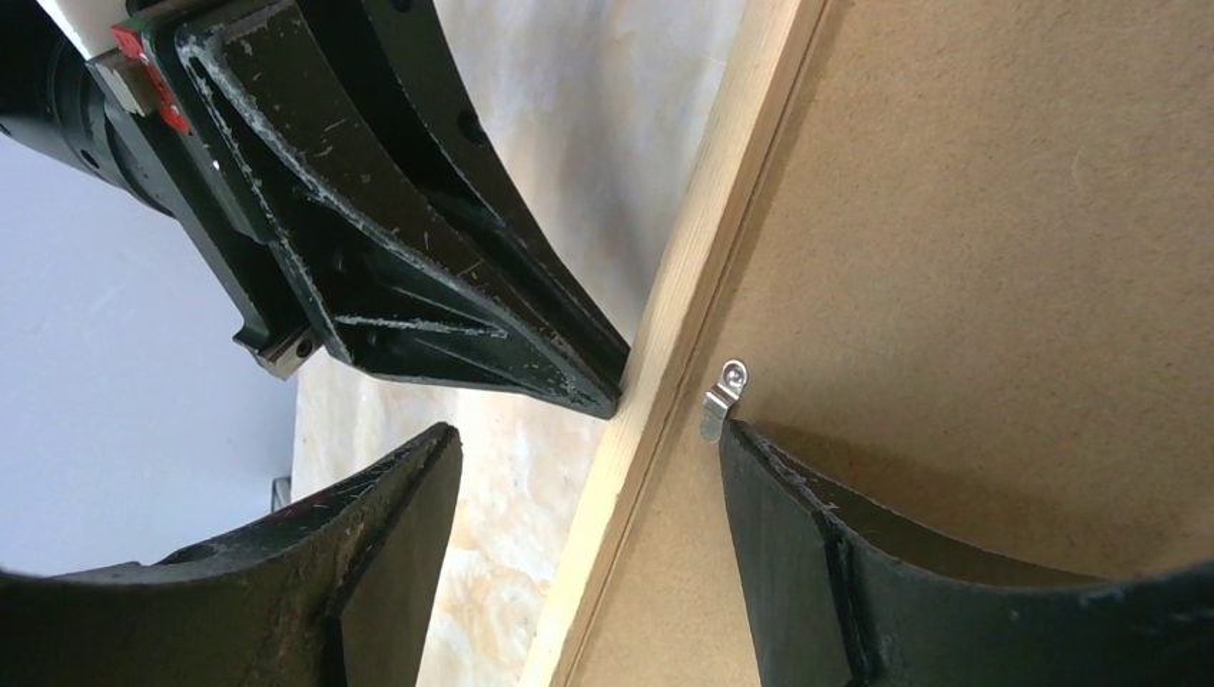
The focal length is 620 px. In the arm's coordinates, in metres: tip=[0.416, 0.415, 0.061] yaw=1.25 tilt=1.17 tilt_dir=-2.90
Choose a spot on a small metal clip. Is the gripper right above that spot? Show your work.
Small metal clip: pixel (722, 394)
Going straight down, the gripper lands at: (661, 427)
Offset right in the picture ≈ 0.017 m
Offset up in the picture ≈ 0.009 m
Picture right, in the arm's axes = (cos(yaw), sin(yaw)) = (cos(1.25), sin(1.25)) = (0.315, 0.949)
Picture up, in the arm's axes = (-sin(yaw), cos(yaw)) = (-0.949, 0.315)
Move = offset right × picture right + offset up × picture up = 0.017 × (0.315, 0.949) + 0.009 × (-0.949, 0.315) = (-0.003, 0.019) m
New position = tip + move = (0.416, 0.415) + (-0.003, 0.019) = (0.413, 0.434) m
Length of the move = √((-0.003)² + 0.019²) = 0.019 m
Lined up (within 0.02 m)? 0.019 < 0.02, so yes
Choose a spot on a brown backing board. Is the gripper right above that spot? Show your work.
Brown backing board: pixel (962, 308)
Going straight down, the gripper lands at: (661, 427)
Offset right in the picture ≈ 0.073 m
Offset up in the picture ≈ 0.026 m
Picture right, in the arm's axes = (cos(yaw), sin(yaw)) = (cos(1.25), sin(1.25)) = (0.315, 0.949)
Picture up, in the arm's axes = (-sin(yaw), cos(yaw)) = (-0.949, 0.315)
Move = offset right × picture right + offset up × picture up = 0.073 × (0.315, 0.949) + 0.026 × (-0.949, 0.315) = (-0.002, 0.077) m
New position = tip + move = (0.416, 0.415) + (-0.002, 0.077) = (0.414, 0.492) m
Length of the move = √((-0.002)² + 0.077²) = 0.077 m
Lined up (within 0.02 m)? 0.077 ≥ 0.02, so no
